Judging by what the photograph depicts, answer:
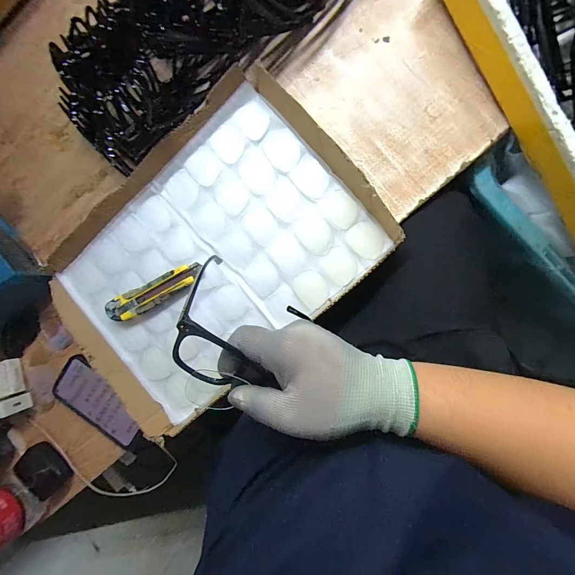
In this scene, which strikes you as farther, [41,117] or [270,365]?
[41,117]

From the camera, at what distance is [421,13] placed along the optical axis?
43.0 cm

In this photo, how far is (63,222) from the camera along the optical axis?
1.670ft

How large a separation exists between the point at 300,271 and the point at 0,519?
55.7cm

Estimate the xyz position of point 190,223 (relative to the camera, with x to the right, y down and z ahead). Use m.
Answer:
(-0.146, -0.097, 0.477)

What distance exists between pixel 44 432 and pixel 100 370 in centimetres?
19.0

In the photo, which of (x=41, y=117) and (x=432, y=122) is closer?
(x=432, y=122)

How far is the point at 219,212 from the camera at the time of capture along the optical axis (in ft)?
1.519

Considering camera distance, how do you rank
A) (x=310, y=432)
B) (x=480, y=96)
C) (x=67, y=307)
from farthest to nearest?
(x=67, y=307) → (x=480, y=96) → (x=310, y=432)

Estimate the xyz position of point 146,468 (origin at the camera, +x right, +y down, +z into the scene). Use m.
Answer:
(-0.284, 0.364, 0.638)

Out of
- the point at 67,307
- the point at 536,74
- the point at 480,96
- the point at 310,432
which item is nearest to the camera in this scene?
the point at 310,432

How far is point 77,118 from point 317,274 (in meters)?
0.414

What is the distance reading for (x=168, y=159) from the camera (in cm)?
46.5

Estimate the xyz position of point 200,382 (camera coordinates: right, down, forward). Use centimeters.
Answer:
(-13.5, 14.8, 49.3)

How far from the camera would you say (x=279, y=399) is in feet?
0.759

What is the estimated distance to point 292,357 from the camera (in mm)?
225

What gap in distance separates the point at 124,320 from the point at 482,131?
22.06 inches

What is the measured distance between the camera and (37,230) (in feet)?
1.577

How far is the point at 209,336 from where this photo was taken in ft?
0.774

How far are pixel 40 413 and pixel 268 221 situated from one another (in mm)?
487

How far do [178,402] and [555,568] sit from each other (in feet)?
1.435

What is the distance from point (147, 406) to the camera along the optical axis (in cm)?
45.7
